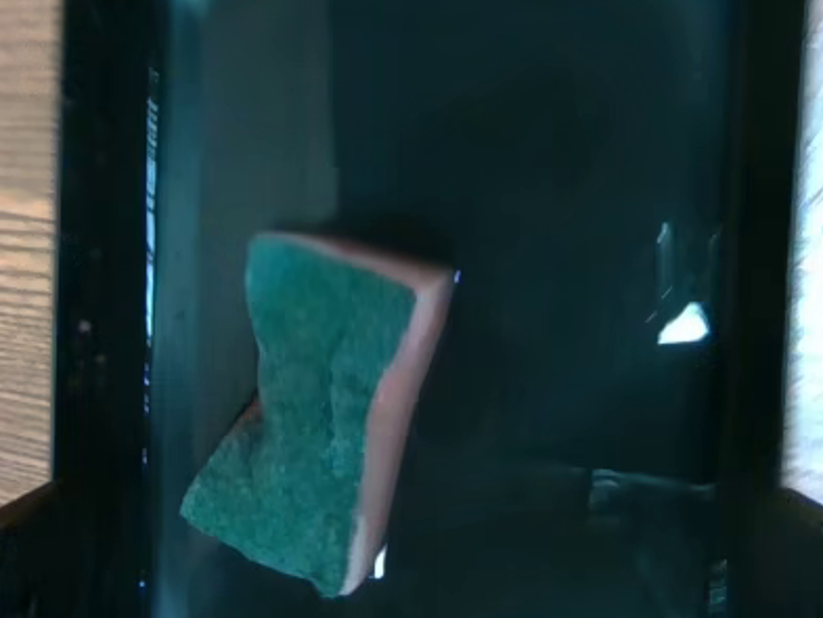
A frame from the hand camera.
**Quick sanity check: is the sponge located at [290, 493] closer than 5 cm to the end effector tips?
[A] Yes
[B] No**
[B]

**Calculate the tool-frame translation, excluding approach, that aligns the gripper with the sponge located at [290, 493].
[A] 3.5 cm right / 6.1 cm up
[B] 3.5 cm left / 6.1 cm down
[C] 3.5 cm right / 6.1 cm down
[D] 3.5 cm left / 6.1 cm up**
[B]

